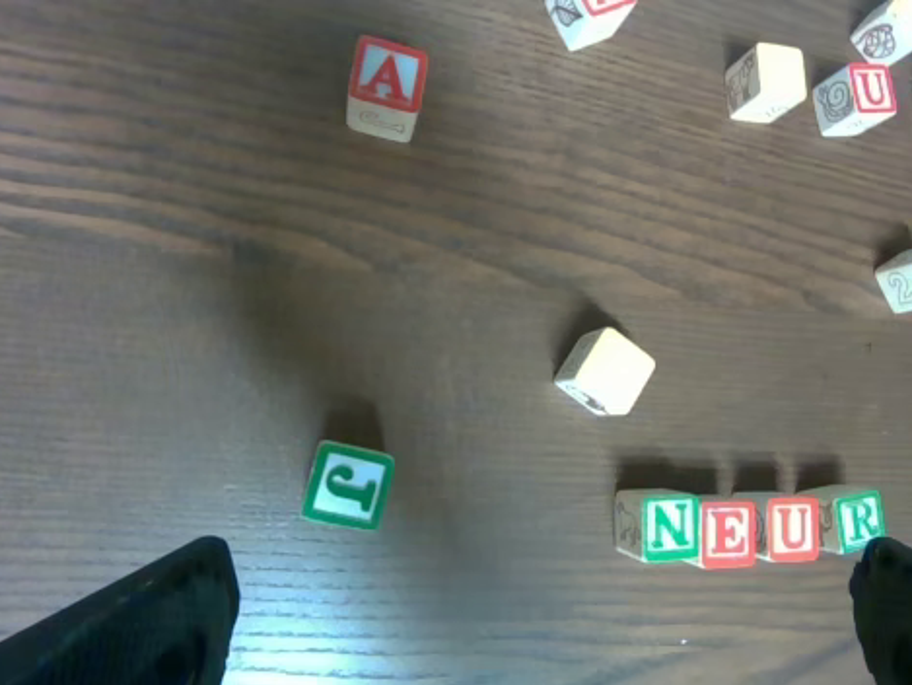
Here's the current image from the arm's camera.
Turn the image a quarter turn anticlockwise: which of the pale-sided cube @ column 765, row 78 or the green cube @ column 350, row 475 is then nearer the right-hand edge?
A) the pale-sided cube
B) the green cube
B
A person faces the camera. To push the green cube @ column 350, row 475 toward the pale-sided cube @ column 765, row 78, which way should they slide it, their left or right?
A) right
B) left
B
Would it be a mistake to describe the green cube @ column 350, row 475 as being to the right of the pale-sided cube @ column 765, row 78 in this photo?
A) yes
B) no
A
